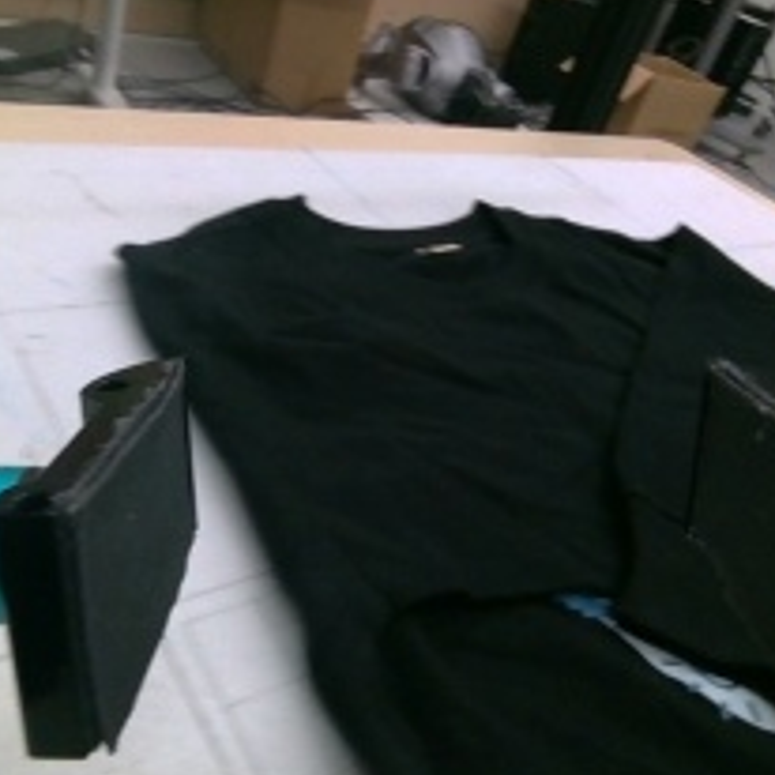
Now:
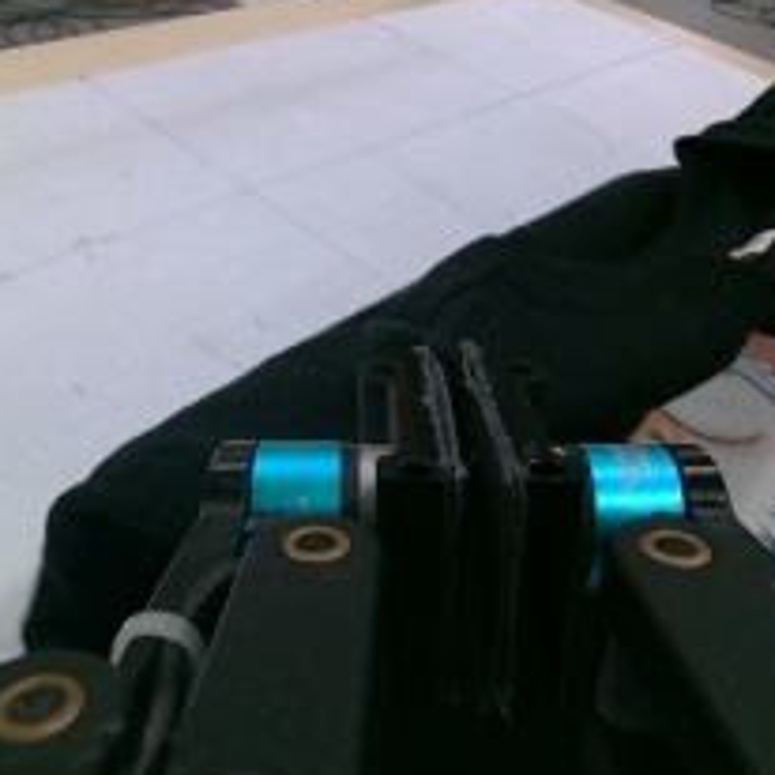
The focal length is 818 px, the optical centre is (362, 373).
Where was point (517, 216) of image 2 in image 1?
hidden
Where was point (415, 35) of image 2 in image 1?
[589, 181]
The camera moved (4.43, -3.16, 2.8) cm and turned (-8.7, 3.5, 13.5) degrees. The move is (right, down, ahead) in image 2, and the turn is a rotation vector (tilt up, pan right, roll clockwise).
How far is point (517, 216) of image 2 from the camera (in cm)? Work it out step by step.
Same point in image 1: hidden, so can't triangulate
Depth by eye ~ 36.2 cm
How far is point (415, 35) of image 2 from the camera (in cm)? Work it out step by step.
Same point in image 1: (589, 181)
Lens distortion: small
Corrected for the turn = (589, 181) rotated by (8.7, -3.5, -13.5) degrees = (479, 4)
Shift in x = 479 - 415 = 64 px
Pixels from centre = 479 - 362 = 117 px
Depth = (focal length * move right - pixels from centre * move ahead) / shift = (818 * 4.43 - 117 * 2.8) / 64 = (3623.74 - 327.6) / 64 = 3296.14 / 64 = 51.5 cm
